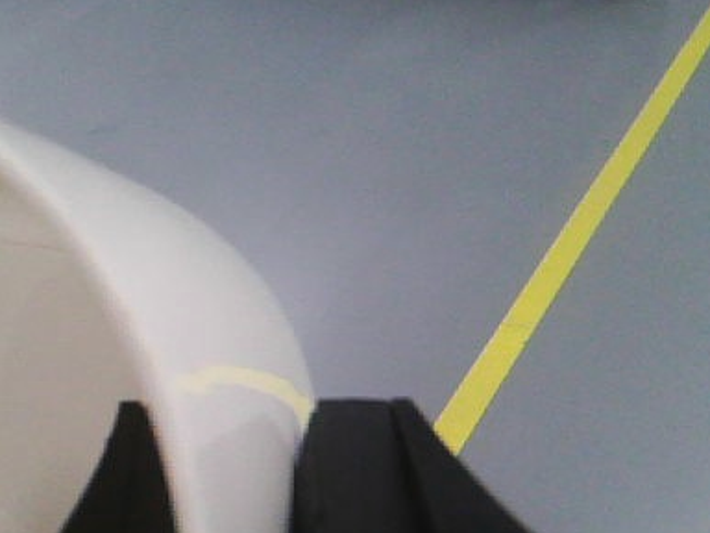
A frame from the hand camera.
Operator: Which of these is closer to the viewer: point (537,413) or the grey floor at (413,137)?
1) point (537,413) 2) the grey floor at (413,137)
Robot: 1
Operator: Q: distance between the grey floor at (413,137) and point (537,413)?
1) 1.19 m 2) 0.76 m
Robot: 2
Operator: Depth-wise, which is further back, point (394,78) or point (677,230)?
1) point (677,230) 2) point (394,78)
Robot: 2
Operator: Can you tell if point (477,6) is more than 1 m away from the camera?
1) Yes 2) No
Robot: 1
Operator: i need the depth for point (686,171)
1) 3.81 m 2) 1.90 m
Robot: 2
Operator: Is point (117,54) farther from the camera than point (699,361)?
1) No 2) Yes
Robot: 2
